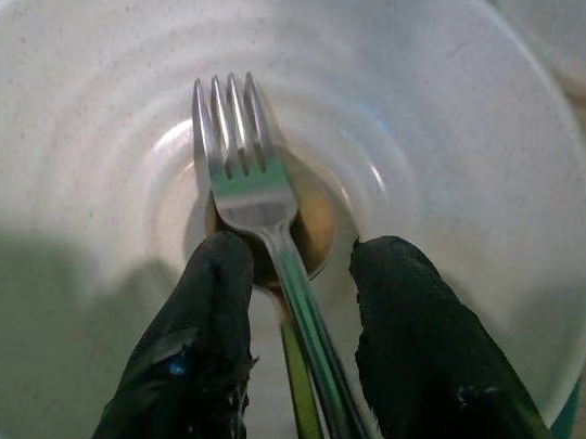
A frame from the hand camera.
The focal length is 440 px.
the spot at (145, 352) z-depth: 7 centimeters
the spot at (52, 36) camera depth: 11 centimeters
viewer distance to the spot at (55, 205): 12 centimeters
farthest of the spot at (296, 164) and the spot at (38, 436): the spot at (296, 164)
farther-by the spot at (569, 35) vs the spot at (456, 266): 4 centimeters
estimated 3D distance, the spot at (145, 352) to the spot at (569, 35): 19 centimeters
the spot at (296, 164) to the spot at (456, 266) straight line: 6 centimeters
